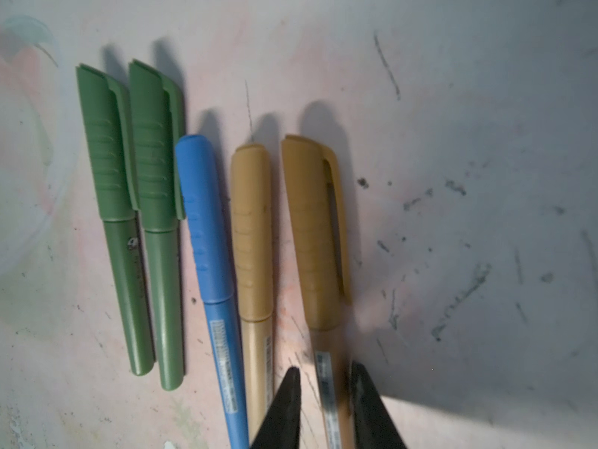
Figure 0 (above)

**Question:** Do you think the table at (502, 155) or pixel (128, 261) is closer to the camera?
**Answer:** table at (502, 155)

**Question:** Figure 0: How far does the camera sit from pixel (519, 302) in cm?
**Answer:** 6.6

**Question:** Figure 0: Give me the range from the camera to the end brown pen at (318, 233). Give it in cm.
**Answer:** 7.8

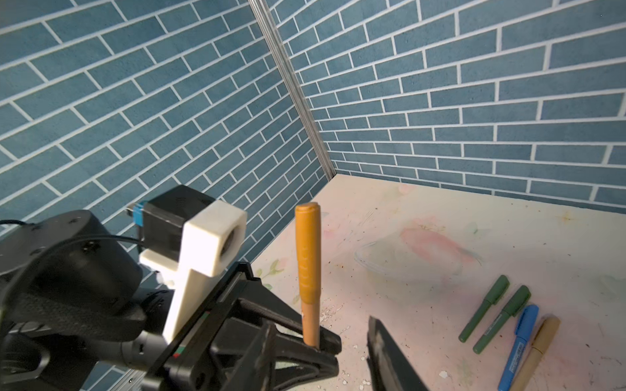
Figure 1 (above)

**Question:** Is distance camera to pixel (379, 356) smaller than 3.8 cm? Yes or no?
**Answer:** no

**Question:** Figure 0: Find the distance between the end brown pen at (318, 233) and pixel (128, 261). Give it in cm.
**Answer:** 10.3

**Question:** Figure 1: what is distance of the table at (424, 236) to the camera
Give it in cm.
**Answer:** 52.8

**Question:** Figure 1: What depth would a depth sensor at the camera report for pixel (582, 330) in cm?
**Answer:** 30.3

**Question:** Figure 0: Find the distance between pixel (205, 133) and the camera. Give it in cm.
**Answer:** 10.5

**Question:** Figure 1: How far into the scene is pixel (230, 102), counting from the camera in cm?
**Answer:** 67.3

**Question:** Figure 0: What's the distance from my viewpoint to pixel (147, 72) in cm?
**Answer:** 9.8

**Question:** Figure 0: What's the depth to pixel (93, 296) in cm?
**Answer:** 16.3

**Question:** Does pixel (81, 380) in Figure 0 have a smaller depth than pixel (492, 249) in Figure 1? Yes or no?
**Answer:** yes

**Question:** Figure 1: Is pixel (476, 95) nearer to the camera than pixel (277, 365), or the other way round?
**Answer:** pixel (277, 365)

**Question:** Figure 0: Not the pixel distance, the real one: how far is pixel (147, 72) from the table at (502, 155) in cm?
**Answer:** 11.7

